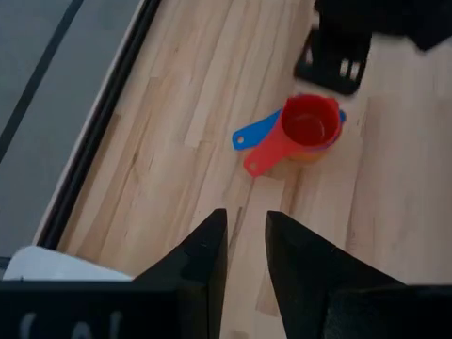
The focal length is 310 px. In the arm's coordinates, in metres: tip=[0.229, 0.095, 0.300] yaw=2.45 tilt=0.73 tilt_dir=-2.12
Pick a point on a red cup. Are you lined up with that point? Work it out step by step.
Red cup: at (306, 131)
Where the gripper would land if it went straight down: (263, 272)
Offset right in the picture ≈ 0.069 m
Offset up in the picture ≈ 0.187 m
Picture right, in the arm's axes = (cos(yaw), sin(yaw)) = (cos(2.45), sin(2.45)) = (-0.770, 0.638)
Picture up, in the arm's axes = (-sin(yaw), cos(yaw)) = (-0.638, -0.770)
Move = offset right * picture right + offset up * picture up = 0.069 * (-0.770, 0.638) + 0.187 * (-0.638, -0.770) = (-0.172, -0.100) m
Target = tip + move = (0.229, 0.095) + (-0.172, -0.100) = (0.057, -0.005) m
Length of the move = sqrt((-0.172)^2 + (-0.100)^2) = 0.199 m
Lined up (within 0.02 m)? 0.199 >= 0.02, so no
